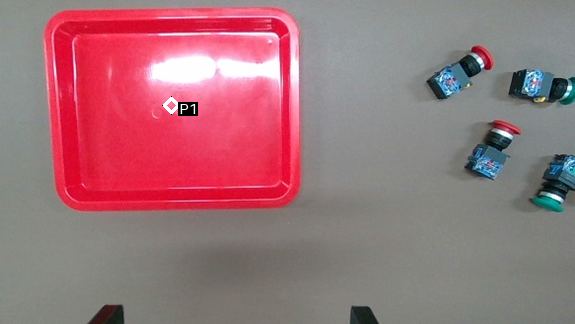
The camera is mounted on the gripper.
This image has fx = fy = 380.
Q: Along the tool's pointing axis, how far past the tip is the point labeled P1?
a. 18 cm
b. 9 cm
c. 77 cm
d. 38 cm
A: d
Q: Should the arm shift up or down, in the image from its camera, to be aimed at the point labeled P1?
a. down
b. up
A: b
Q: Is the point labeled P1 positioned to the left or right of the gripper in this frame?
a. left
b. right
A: a
